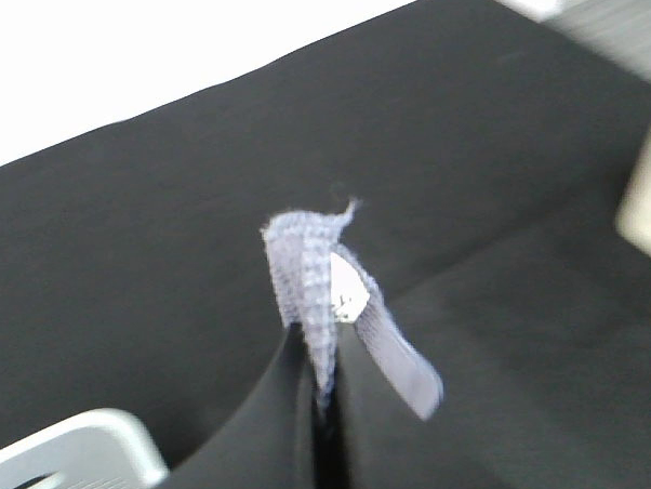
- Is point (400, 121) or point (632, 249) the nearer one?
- Point (632, 249)
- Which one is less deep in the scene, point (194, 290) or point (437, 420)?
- Point (437, 420)
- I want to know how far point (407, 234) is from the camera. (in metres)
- 0.665 m
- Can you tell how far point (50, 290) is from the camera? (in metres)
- 0.642 m
